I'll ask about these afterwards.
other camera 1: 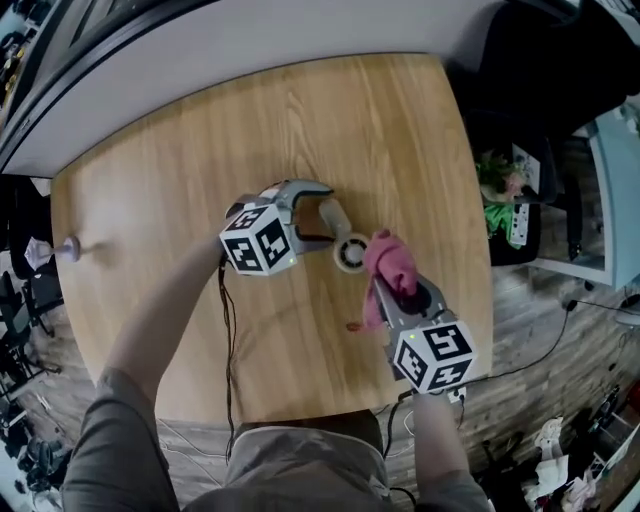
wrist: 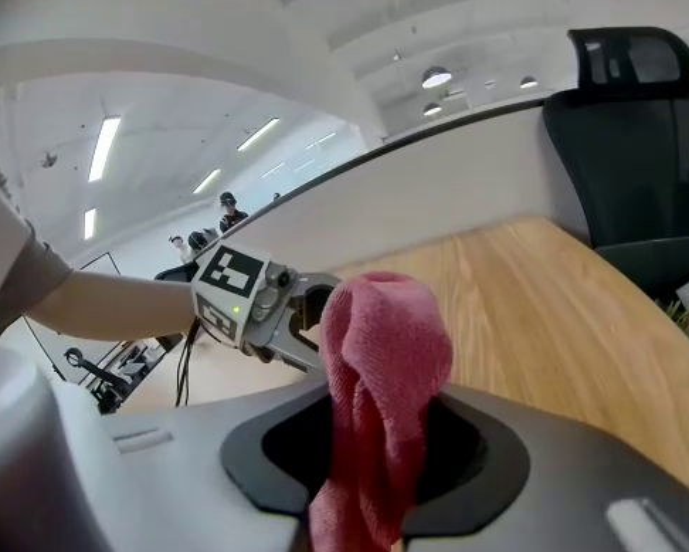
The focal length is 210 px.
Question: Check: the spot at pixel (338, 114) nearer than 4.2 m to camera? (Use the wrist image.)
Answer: Yes

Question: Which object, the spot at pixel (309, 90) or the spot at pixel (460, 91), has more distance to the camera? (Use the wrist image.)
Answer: The spot at pixel (460, 91)

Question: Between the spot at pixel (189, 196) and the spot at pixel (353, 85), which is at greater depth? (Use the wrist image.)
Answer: The spot at pixel (189, 196)

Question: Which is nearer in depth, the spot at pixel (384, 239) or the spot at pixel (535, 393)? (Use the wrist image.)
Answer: The spot at pixel (535, 393)

